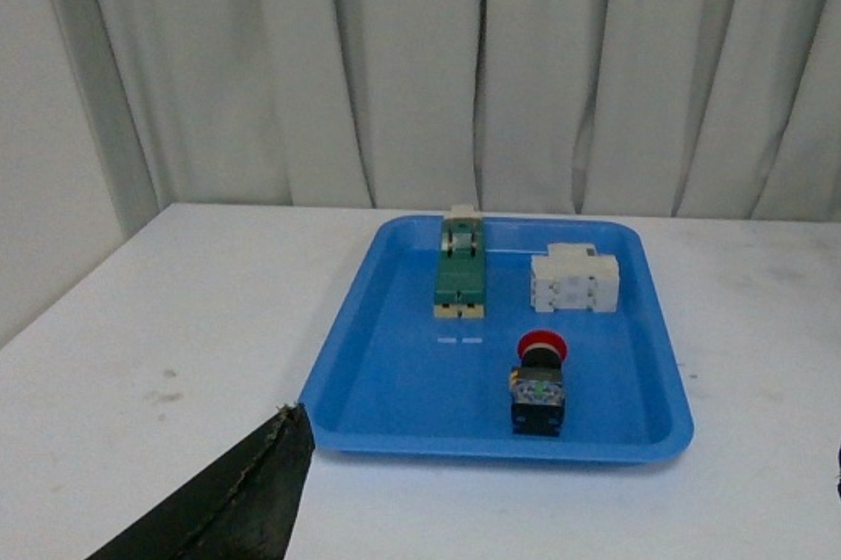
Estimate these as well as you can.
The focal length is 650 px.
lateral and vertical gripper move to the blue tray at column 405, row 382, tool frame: 0.085 meters left, then 0.253 meters down.
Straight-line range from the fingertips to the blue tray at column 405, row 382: 0.416 meters.
